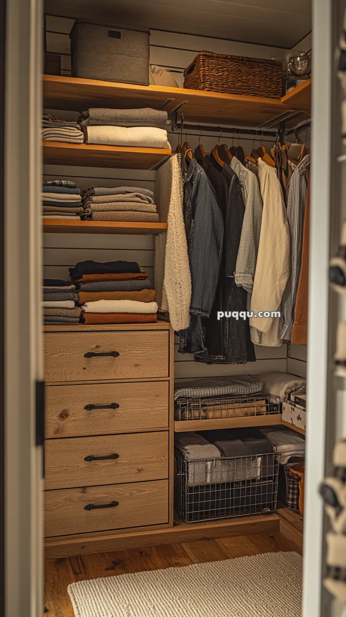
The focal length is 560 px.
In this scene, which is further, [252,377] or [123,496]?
[252,377]

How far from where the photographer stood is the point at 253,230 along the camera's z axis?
2.87 metres

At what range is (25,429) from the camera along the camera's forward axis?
1056 millimetres

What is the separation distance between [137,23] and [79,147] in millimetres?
958

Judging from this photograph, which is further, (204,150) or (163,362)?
(204,150)

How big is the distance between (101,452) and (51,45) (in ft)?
6.99

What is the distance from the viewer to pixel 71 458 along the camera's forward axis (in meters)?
2.64

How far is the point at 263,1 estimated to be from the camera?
284 cm

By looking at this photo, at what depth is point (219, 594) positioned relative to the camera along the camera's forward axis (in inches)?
91.6

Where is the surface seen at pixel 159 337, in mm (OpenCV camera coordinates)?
(-65, 142, 2750)

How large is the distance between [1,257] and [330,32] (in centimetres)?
75

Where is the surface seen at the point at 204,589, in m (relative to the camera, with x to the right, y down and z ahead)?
(0.13, 1.18, 2.36)

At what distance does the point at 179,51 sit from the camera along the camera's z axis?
3230 millimetres

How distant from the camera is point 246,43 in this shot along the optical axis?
11.0 feet

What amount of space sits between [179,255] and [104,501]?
1.24m

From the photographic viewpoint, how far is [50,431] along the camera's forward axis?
261 centimetres

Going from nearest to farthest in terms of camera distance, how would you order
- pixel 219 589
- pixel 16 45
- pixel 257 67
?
1. pixel 16 45
2. pixel 219 589
3. pixel 257 67

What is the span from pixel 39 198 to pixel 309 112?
7.86 ft

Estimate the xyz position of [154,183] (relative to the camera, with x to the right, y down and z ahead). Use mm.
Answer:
(-106, -720, 3230)

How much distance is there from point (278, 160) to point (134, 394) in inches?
55.4

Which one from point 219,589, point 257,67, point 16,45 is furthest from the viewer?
point 257,67

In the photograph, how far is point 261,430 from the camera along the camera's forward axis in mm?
3324

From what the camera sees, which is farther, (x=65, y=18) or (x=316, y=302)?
(x=65, y=18)
